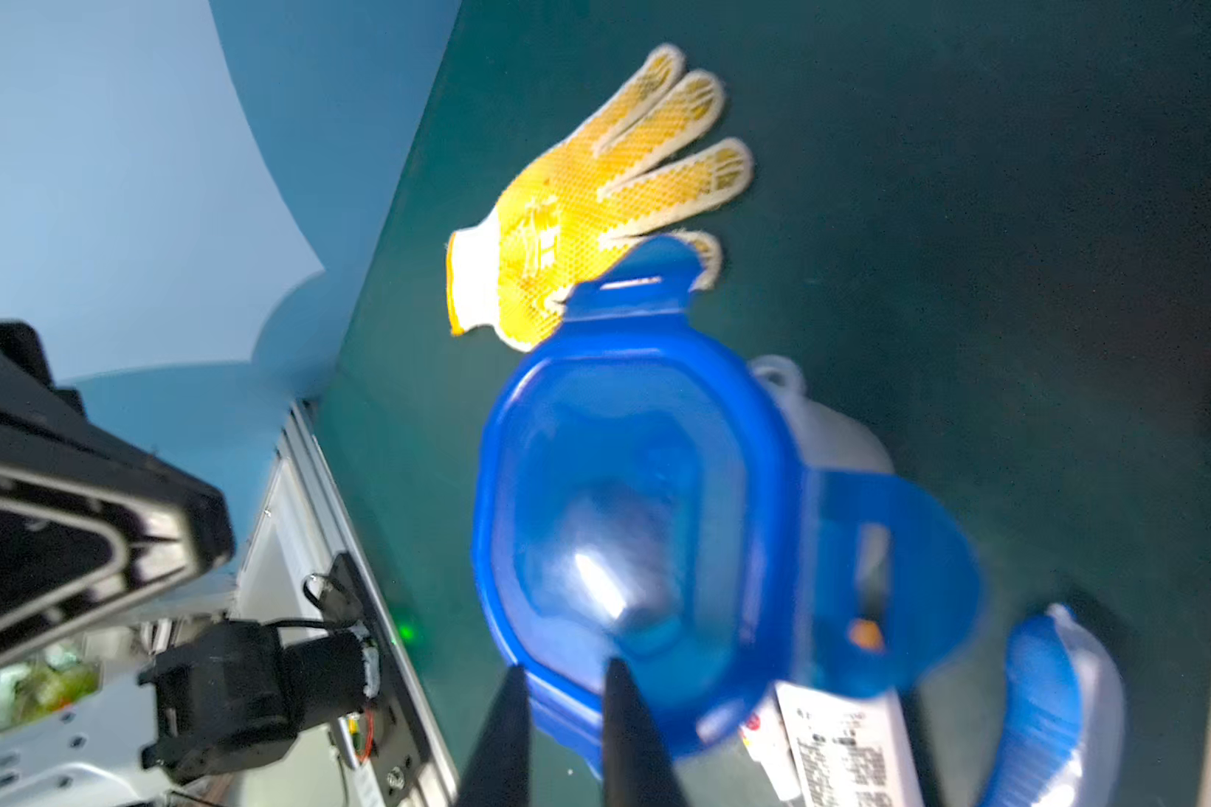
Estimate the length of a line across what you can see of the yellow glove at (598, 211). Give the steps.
Actual size ≈ 20.8 cm
Endpoints: (472, 328), (723, 97)
Apparent size = √((723 - 472)² + (328 - 97)²) = 341 px
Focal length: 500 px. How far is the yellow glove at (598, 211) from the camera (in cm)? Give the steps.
Depth = focal length · actual size / apparent size = 500 · 20.8 / 341 = 30.5 cm
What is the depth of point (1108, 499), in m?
0.155
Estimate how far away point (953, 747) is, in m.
0.175
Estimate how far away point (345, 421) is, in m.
0.515
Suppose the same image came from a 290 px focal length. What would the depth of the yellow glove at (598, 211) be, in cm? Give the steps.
Depth = focal length · actual size / apparent size = 290 · 20.8 / 341 = 17.7 cm
